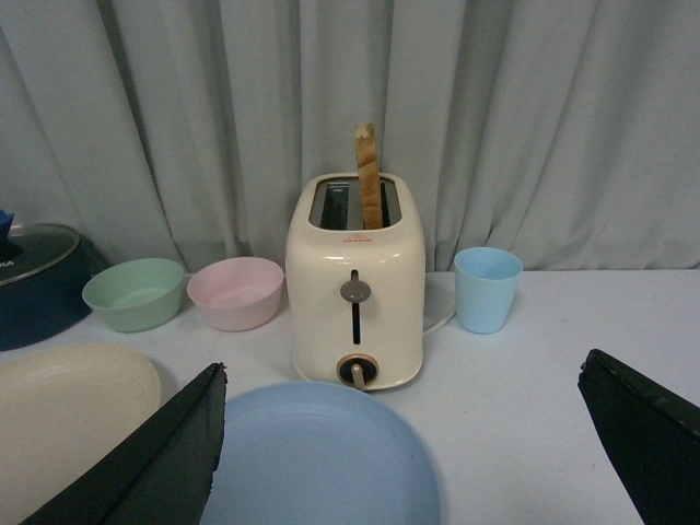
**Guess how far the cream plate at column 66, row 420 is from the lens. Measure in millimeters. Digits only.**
411

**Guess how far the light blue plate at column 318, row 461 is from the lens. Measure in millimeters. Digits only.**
363

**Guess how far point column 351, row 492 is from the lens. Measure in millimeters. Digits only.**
337

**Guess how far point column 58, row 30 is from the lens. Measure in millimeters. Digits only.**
442

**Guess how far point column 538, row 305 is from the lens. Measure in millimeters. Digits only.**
555

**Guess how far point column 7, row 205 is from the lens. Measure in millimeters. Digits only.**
573

